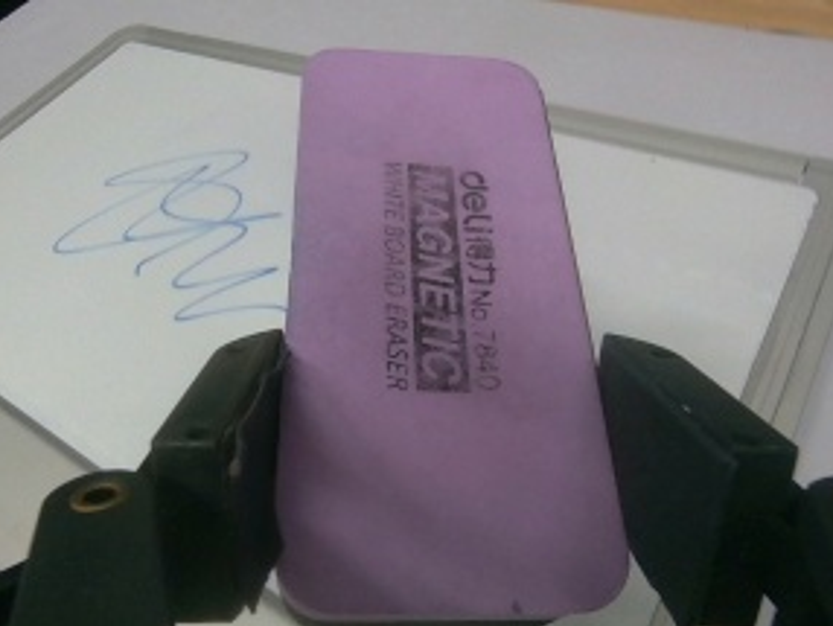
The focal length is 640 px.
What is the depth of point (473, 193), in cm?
11.6
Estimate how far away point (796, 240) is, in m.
0.24
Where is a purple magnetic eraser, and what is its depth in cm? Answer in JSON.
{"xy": [449, 502], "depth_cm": 8.5}
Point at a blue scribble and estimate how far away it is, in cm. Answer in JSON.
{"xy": [176, 211], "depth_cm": 31.5}
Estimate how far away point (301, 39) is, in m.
0.41
